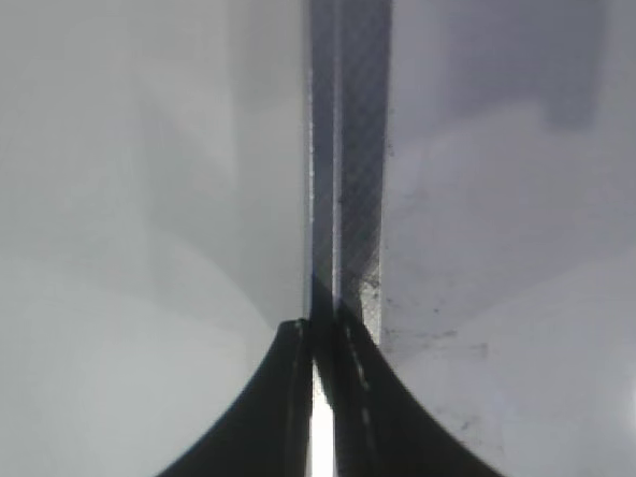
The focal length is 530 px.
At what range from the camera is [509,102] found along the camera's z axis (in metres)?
0.11

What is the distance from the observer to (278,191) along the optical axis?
0.12 meters

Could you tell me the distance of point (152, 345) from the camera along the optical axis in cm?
13.2

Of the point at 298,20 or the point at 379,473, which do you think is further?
the point at 298,20

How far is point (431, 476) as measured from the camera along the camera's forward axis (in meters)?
0.07

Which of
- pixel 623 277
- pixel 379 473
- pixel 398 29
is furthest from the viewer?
pixel 623 277

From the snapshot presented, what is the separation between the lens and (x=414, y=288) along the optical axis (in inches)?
4.92

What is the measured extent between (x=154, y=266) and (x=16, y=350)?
0.131 ft

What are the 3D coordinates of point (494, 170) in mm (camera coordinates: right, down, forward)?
(39, -15, 118)

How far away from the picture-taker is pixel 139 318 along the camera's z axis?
12.9 centimetres

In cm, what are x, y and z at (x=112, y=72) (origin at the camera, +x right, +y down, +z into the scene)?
(-4.3, -3.5, 11.1)

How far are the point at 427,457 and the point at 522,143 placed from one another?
7.4 centimetres

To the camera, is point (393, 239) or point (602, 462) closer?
point (393, 239)

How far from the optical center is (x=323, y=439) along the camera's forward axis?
0.429 feet

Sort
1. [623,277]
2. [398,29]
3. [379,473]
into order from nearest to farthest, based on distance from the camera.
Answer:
[379,473], [398,29], [623,277]

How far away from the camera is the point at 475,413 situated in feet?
0.45

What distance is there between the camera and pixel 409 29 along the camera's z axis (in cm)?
10.7

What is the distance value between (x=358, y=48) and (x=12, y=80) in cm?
7.2

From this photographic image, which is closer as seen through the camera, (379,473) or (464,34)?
(379,473)

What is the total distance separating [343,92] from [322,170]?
1.6cm

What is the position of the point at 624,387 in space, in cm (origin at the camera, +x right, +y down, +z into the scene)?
(7.8, 3.8, 13.8)

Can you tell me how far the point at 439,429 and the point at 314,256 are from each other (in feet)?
0.16

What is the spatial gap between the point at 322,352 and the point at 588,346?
2.63 inches
